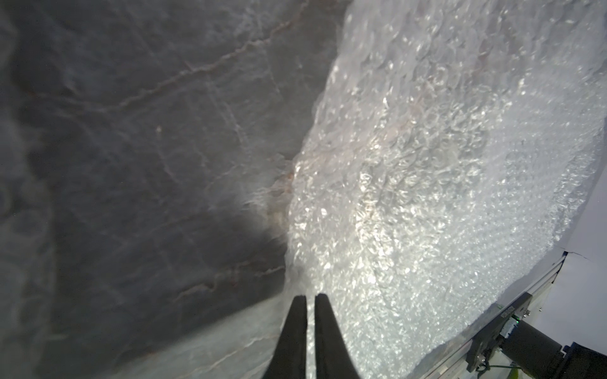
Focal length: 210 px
Relative to the hand, does the bubble wrap at x=445, y=167 fall on the left or right?
=> right
From the fingertips, how far forward (along the gripper axis) is the bubble wrap at x=445, y=167, in cm? A rough figure will do. Just the number.
=> 4
In the gripper's camera frame: up or down to point at the bubble wrap at x=445, y=167?
=> up
